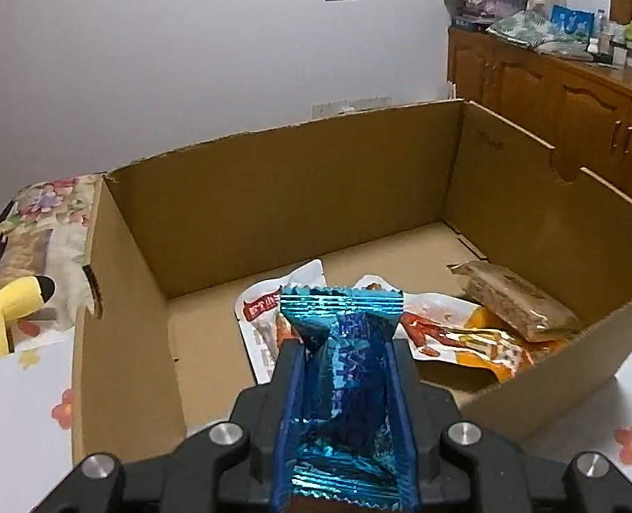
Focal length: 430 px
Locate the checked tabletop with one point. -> I can't tell, because I don't see any checked tabletop.
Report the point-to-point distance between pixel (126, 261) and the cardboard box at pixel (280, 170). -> The distance is about 13.2 cm.
